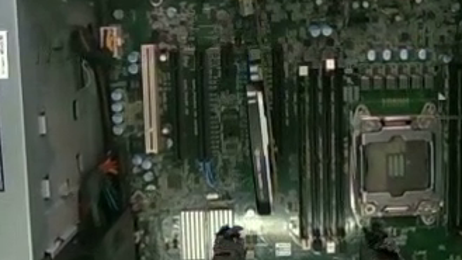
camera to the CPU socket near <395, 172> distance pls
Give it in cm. Approx. 45.7 cm.
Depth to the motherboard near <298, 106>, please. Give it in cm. Approx. 44.9 cm.
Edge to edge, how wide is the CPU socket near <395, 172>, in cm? Approx. 7.4 cm.
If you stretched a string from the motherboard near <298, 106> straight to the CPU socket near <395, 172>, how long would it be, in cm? Approx. 9.8 cm.
